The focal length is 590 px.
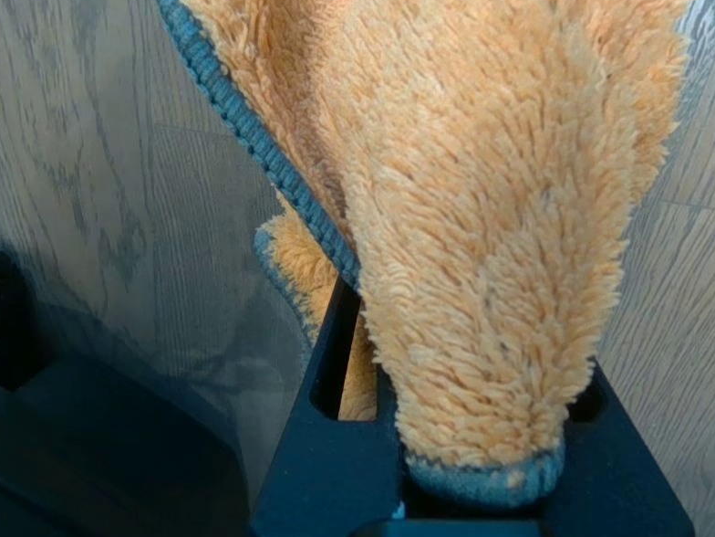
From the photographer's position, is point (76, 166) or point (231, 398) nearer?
point (76, 166)

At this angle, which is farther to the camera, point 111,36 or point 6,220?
point 6,220

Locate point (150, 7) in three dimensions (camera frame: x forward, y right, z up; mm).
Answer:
(387, -136, 171)

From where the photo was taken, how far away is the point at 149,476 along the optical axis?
1.439 ft

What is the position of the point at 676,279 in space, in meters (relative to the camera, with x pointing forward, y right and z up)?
(0.409, 0.231, -0.008)

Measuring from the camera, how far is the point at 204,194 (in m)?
0.442

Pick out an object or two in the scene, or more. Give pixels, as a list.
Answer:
- cloth [478, 201]

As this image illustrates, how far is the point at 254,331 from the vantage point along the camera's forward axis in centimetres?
48.8

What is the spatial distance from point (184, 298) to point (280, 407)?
0.415ft

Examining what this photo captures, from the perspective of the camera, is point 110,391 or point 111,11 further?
point 110,391

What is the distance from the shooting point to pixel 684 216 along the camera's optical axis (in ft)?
1.276

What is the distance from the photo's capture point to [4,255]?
1.607 feet

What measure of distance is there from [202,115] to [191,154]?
0.031 m

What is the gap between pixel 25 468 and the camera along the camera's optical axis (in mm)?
354

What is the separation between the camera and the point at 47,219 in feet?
1.542

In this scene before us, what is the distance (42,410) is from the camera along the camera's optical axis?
41.5cm

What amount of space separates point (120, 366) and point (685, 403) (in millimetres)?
478

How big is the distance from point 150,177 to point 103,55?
89mm
